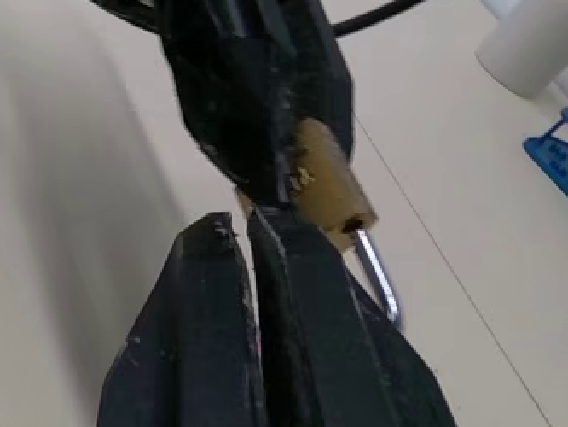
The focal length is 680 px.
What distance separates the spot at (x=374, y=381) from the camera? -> 6.5 cm.
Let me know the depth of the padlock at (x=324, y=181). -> 12.0 cm.
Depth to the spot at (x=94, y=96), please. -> 32.3 cm.
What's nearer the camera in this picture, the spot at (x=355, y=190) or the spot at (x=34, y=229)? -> The spot at (x=355, y=190).
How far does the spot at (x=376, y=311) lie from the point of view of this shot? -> 7.6 cm.
